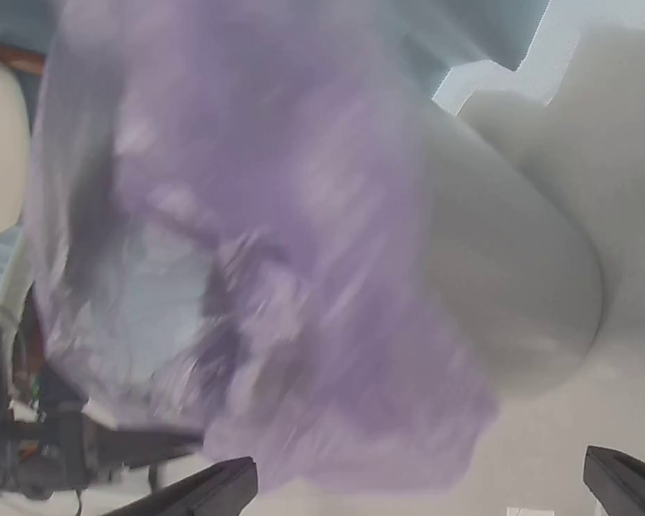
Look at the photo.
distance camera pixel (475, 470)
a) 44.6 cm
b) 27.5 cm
b
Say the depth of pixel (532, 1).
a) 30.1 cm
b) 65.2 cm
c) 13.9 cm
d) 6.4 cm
a
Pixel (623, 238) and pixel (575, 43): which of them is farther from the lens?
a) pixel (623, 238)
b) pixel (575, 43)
b
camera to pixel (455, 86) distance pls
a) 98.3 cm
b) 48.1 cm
b
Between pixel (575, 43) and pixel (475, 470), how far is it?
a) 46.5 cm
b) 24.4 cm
a
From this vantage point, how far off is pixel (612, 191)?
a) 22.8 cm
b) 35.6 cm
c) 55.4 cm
a
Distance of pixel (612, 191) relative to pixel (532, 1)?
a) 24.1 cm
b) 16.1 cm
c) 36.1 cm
a
